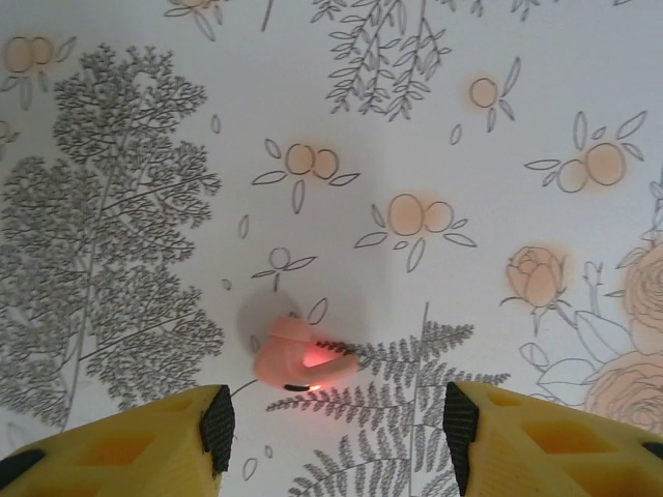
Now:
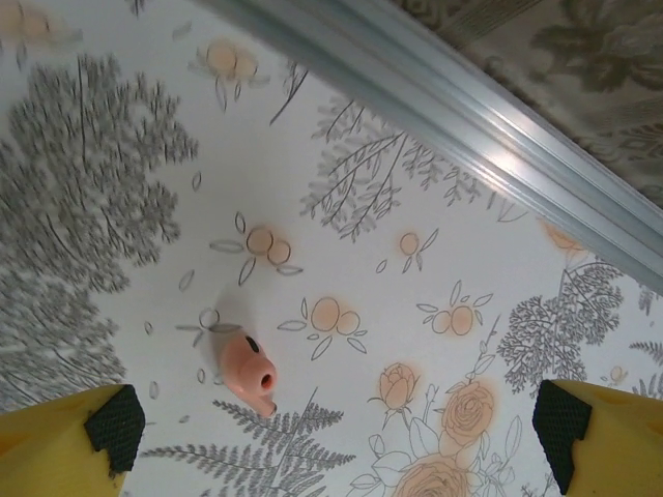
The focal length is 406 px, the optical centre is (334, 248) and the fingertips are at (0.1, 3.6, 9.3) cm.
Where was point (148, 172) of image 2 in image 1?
[171, 134]
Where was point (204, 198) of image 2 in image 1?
[229, 138]
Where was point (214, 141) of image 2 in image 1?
[217, 76]
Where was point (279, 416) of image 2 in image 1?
[394, 345]
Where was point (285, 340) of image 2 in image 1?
[369, 258]
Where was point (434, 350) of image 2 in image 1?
[575, 216]
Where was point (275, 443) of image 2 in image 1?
[400, 376]
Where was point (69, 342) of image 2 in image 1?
[168, 315]
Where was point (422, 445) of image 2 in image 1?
[604, 345]
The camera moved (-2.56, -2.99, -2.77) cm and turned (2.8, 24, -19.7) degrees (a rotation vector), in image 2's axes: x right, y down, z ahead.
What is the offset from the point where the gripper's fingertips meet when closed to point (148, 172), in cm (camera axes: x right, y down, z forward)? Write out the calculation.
Same point in image 1: (171, 134)
Lens distortion: small
Corrected for the turn = (171, 134) rotated by (-2.8, -24, 19.7) degrees = (-6, 30)
Disparity in x = -6 - 148 = -154 px
Pixels from centre = -6 - 334 = -340 px
Depth = (focal length * move right - pixels from centre * move ahead) / disparity = (406 * (-2.56) - (-340) * (-2.77)) / (-154) = (-1039.36 - 941.8) / (-154) = -1981.16 / (-154) = 12.9 cm
Right of the camera = (x - centre x) * depth / focal length = (148 - 334) * 12.9 / 406 = -5.9 cm
Down from the camera = (y - centre y) * depth / focal length = (172 - 248) * 12.9 / 406 = -2.4 cm
Offset = (right, down, depth) - fingertips = (-5.9, -2.4, 12.9) - (0.1, 3.6, 9.3) = (-6.0, -6.0, 3.6) cm
Between the fingers? no
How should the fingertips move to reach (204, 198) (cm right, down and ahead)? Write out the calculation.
Same point in image 1: (229, 138)
Lens distortion: small
Corrected for the turn = (229, 138) rotated by (-2.8, -24, 19.7) degrees = (73, 72)
Disparity in x = 73 - 204 = -131 px
Pixels from centre = 73 - 334 = -261 px
Depth = (focal length * move right - pixels from centre * move ahead) / disparity = (406 * (-2.56) - (-261) * (-2.77)) / (-131) = (-1039.36 - 722.97) / (-131) = -1762.33 / (-131) = 13.5 cm
Right of the camera = (x - centre x) * depth / focal length = (204 - 334) * 13.5 / 406 = -4.3 cm
Down from the camera = (y - centre y) * depth / focal length = (198 - 248) * 13.5 / 406 = -1.7 cm
Offset = (right, down, depth) - fingertips = (-4.3, -1.7, 13.5) - (0.1, 3.6, 9.3) = (-4.4, -5.3, 4.2) cm
Between the fingers? no
